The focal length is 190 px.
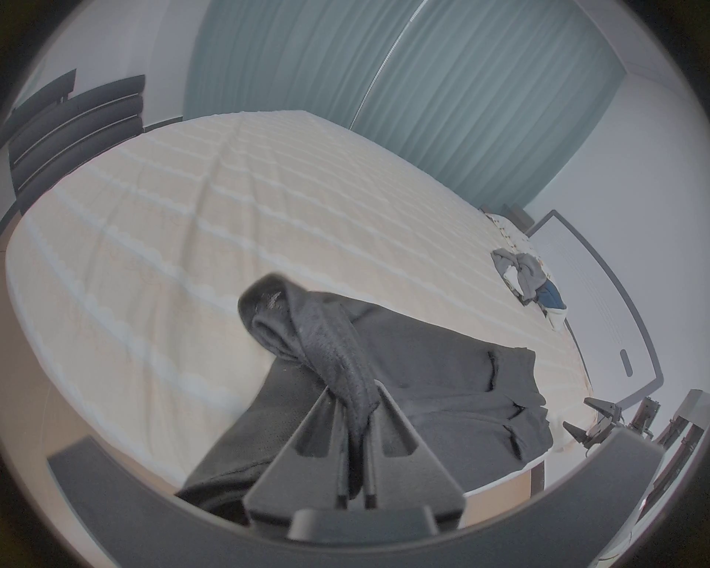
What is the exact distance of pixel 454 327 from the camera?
0.278 meters

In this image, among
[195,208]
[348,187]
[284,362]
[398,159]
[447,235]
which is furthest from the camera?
[398,159]

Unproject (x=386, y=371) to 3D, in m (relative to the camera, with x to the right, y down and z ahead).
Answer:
(0.032, 0.085, 0.178)

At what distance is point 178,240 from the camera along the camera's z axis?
6.30 inches

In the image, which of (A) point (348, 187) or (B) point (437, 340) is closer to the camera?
(B) point (437, 340)

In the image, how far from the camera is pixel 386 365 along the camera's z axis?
181 millimetres

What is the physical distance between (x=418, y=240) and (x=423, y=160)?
1.319m

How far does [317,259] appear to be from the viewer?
9.35 inches

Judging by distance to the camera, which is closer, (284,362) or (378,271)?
(284,362)

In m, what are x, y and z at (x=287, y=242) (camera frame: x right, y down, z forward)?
(-0.083, -0.053, 0.231)

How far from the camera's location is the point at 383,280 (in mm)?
268

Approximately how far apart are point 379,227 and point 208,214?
0.281 meters

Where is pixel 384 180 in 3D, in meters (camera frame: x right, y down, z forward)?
(0.098, -0.330, 0.561)

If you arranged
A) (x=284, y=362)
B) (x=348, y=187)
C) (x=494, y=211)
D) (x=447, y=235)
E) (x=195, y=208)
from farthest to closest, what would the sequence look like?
(x=494, y=211) → (x=447, y=235) → (x=348, y=187) → (x=195, y=208) → (x=284, y=362)

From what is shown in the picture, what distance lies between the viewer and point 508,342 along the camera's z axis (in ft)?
1.106

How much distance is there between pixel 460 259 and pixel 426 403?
394mm

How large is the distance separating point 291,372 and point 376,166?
28.37 inches

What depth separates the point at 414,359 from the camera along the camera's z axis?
0.198m

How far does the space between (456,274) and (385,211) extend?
20.9cm

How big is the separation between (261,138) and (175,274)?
47.0cm

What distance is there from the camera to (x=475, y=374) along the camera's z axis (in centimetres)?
22.1

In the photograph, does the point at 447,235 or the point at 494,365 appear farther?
the point at 447,235

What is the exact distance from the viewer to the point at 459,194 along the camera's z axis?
4.780ft
